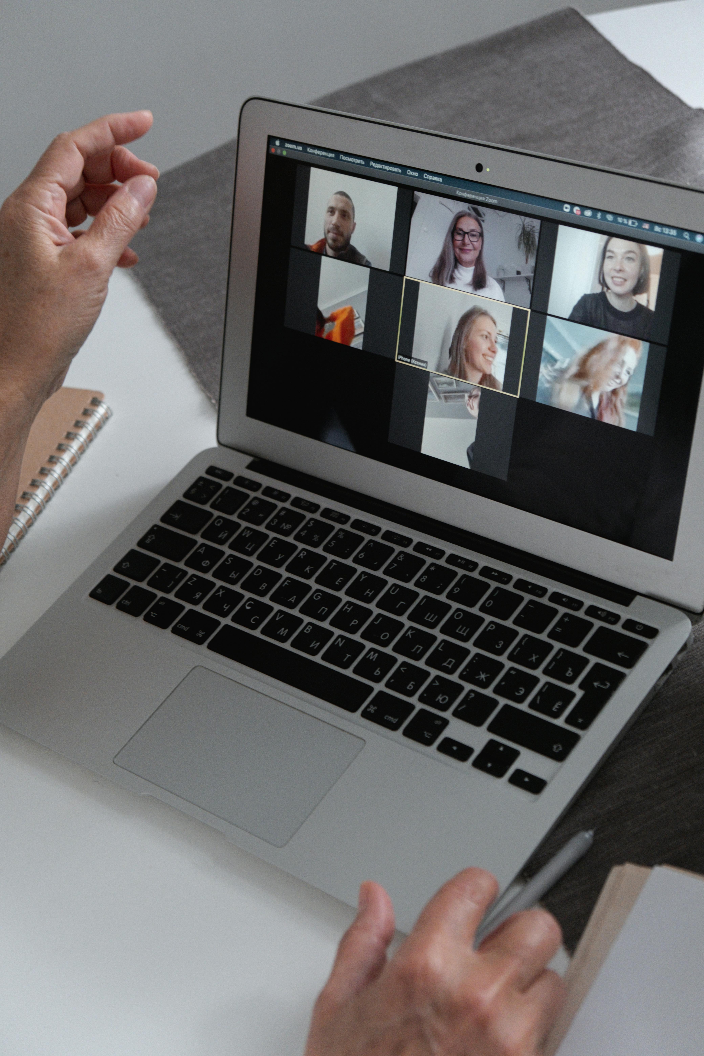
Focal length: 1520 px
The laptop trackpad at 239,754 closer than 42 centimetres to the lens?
No
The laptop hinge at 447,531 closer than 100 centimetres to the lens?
Yes
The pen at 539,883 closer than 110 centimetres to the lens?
Yes
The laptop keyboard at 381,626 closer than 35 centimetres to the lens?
No
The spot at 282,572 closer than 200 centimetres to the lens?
Yes
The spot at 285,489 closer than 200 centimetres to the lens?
Yes
